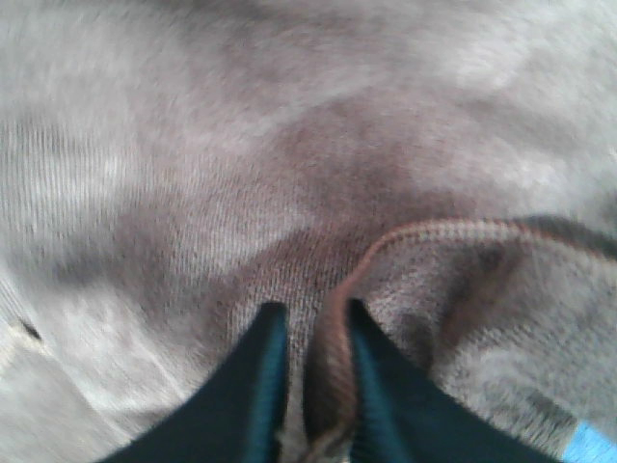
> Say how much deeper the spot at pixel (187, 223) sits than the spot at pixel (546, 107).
About 25 millimeters
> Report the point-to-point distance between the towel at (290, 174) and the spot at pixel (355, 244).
About 28 millimeters
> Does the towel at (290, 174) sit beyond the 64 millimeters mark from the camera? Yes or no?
Yes
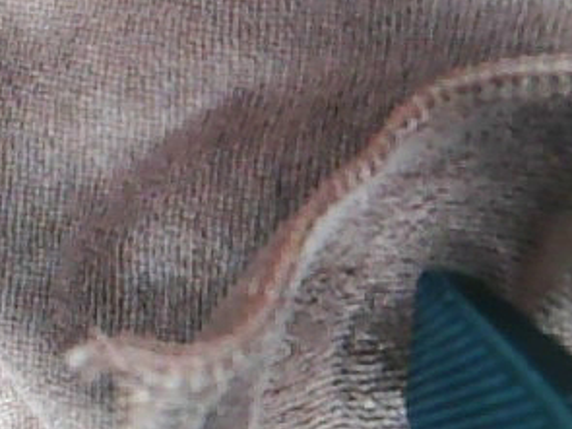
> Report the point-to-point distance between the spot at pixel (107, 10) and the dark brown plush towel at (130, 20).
About 4 millimeters
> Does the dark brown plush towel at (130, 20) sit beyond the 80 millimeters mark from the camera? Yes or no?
Yes
